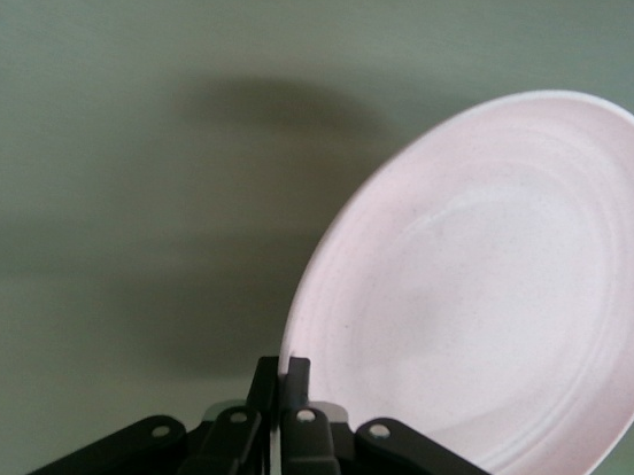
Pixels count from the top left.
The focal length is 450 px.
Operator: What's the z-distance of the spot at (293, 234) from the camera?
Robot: 28.4 centimetres or so.
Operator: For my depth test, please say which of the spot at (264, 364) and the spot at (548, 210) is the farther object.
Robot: The spot at (548, 210) is the more distant one.
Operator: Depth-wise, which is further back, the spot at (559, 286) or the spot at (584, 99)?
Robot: I'd go with the spot at (559, 286).
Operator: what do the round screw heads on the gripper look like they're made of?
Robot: shiny metal
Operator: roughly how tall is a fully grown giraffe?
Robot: a fully grown giraffe is usually around 4.5 to 5.5 metres tall.
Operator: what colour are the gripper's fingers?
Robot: black
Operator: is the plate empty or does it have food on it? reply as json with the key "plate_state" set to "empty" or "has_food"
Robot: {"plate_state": "empty"}
